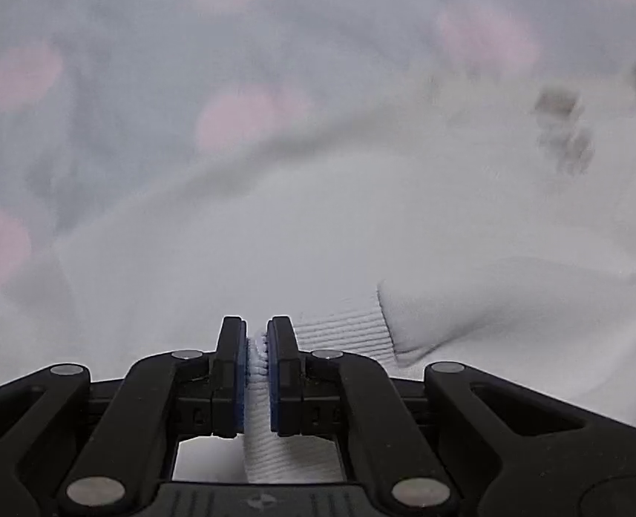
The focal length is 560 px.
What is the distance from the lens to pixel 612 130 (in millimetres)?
301

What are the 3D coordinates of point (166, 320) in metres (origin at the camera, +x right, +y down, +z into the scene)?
(-0.070, 0.030, 0.248)

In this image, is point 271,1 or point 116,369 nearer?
point 116,369

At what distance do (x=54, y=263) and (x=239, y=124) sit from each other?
127 millimetres

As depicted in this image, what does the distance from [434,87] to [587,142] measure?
10.0 centimetres

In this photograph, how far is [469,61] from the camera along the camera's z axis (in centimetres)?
32.1

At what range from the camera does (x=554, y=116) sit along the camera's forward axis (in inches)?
11.94

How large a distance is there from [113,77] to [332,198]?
16.5 cm

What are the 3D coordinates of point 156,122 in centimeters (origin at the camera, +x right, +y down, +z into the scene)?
(-9.3, -7.8, 30.1)

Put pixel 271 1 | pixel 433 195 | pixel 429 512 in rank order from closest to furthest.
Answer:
pixel 429 512 → pixel 433 195 → pixel 271 1

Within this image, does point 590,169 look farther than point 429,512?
Yes

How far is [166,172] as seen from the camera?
286 mm

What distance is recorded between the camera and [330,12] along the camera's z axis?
13.34 inches

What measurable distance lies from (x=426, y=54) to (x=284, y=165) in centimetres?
12.2

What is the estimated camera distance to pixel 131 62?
1.056ft

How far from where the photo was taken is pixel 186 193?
27.7 cm

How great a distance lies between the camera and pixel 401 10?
0.340m

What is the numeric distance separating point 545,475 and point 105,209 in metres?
0.261

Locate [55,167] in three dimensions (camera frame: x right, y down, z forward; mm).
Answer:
(-152, -51, 290)

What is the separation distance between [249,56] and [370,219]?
0.134m

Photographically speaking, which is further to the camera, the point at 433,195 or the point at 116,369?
the point at 433,195

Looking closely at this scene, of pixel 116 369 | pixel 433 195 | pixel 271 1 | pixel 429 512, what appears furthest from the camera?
pixel 271 1

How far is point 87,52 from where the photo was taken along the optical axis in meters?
0.328
